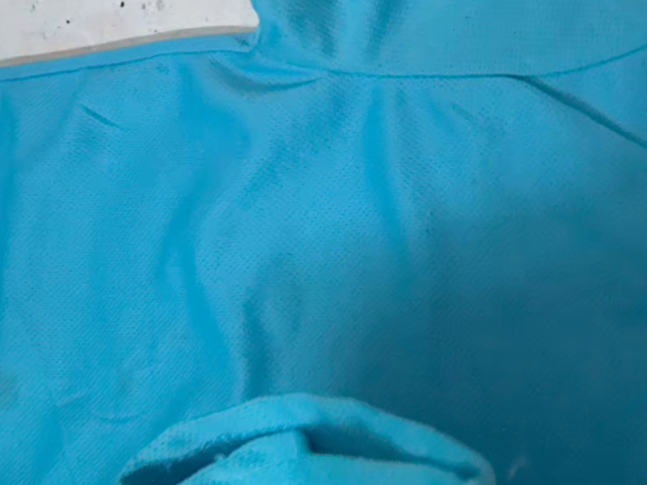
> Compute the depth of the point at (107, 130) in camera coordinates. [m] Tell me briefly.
Looks like 0.297m.
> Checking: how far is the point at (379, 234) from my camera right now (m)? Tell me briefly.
I'd estimate 0.229m.
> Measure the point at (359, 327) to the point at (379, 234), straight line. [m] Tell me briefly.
The distance is about 0.029m.
